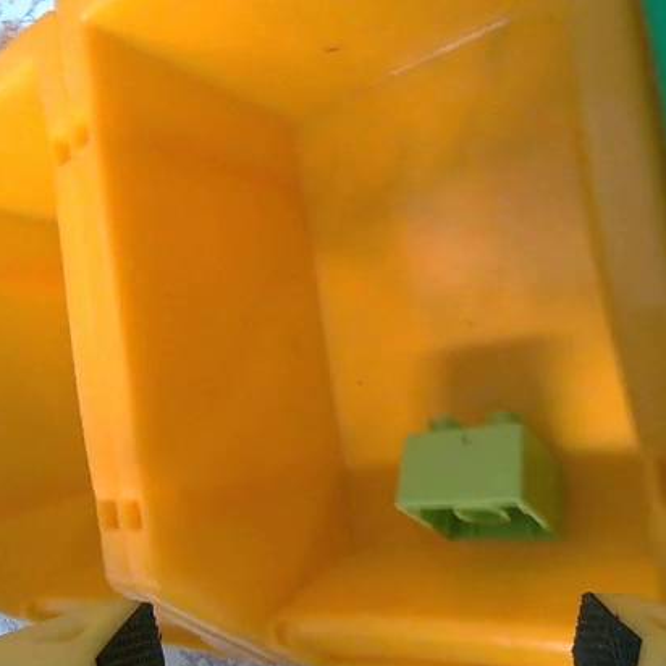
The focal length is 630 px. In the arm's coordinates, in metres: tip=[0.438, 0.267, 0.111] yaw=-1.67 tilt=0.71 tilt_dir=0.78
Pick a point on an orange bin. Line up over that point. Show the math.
Orange bin: at (267, 233)
Spot straight below the gripper: (540, 520)
Error right in the picture ≈ -0.074 m
Error up in the picture ≈ 0.080 m
Picture right, in the arm's axes = (cos(yaw), sin(yaw)) = (cos(-1.67), sin(-1.67)) = (-0.099, -0.995)
Picture up, in the arm's axes = (-sin(yaw), cos(yaw)) = (0.995, -0.099)
Move = error right × picture right + error up × picture up = -0.074 × (-0.099, -0.995) + 0.080 × (0.995, -0.099) = (0.087, 0.066) m
Target = tip + move = (0.438, 0.267) + (0.087, 0.066) = (0.525, 0.333) m
Distance to move = √(0.087² + 0.066²) = 0.109 m
Lined up to begin with (within 0.02 m)? 0.109 ≥ 0.02, so no
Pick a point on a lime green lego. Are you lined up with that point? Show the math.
Lime green lego: at (472, 482)
Spot straight below the gripper: (540, 520)
Error right in the picture ≈ -0.007 m
Error up in the picture ≈ 0.013 m
Picture right, in the arm's axes = (cos(yaw), sin(yaw)) = (cos(-1.67), sin(-1.67)) = (-0.099, -0.995)
Picture up, in the arm's axes = (-sin(yaw), cos(yaw)) = (0.995, -0.099)
Move = error right × picture right + error up × picture up = -0.007 × (-0.099, -0.995) + 0.013 × (0.995, -0.099) = (0.014, 0.006) m
Target = tip + move = (0.438, 0.267) + (0.014, 0.006) = (0.452, 0.273) m
Distance to move = √(0.014² + 0.006²) = 0.015 m
Lined up (within 0.02 m)? 0.015 < 0.02, so yes
